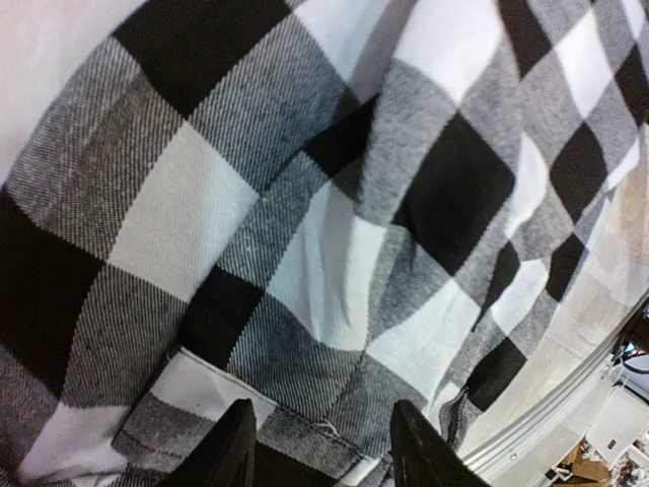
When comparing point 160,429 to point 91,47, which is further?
point 160,429

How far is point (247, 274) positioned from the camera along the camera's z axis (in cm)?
9.3

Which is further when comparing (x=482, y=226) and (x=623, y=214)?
(x=623, y=214)

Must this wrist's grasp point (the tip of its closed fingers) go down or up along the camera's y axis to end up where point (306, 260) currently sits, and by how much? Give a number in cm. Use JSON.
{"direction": "up", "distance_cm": 4.7}

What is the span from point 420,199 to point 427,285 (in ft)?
0.094

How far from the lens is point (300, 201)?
8.9 cm

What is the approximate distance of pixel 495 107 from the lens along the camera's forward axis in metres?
0.088

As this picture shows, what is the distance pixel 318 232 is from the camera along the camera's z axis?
0.090 metres

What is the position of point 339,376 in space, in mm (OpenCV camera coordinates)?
(5, 44, 104)

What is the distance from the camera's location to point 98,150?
0.063m

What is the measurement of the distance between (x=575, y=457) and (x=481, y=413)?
4.512 m

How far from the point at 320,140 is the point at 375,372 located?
0.079 m

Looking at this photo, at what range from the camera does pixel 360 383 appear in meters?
0.111

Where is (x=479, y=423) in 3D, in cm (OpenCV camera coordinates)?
(12.5, 14.8, 22.9)

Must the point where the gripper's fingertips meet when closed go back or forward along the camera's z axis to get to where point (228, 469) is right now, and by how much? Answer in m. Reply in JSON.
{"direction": "back", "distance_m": 0.028}

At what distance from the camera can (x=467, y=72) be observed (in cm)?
7.9

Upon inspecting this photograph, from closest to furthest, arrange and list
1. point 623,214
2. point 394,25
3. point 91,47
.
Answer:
point 91,47 → point 394,25 → point 623,214

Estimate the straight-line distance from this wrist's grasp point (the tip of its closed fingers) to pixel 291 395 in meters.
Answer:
0.016

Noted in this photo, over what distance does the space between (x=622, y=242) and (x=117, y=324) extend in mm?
416

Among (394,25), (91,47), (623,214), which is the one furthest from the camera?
(623,214)

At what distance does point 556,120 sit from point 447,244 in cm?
8.0

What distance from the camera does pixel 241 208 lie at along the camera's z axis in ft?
0.290

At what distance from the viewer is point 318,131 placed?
91 millimetres

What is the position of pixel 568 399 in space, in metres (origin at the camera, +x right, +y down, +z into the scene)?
(0.341, 0.222, 0.358)

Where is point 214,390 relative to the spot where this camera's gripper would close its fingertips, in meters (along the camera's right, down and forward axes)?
(-0.034, -0.005, 0.006)

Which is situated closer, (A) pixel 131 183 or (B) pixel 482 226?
(A) pixel 131 183

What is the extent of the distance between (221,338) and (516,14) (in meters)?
0.145
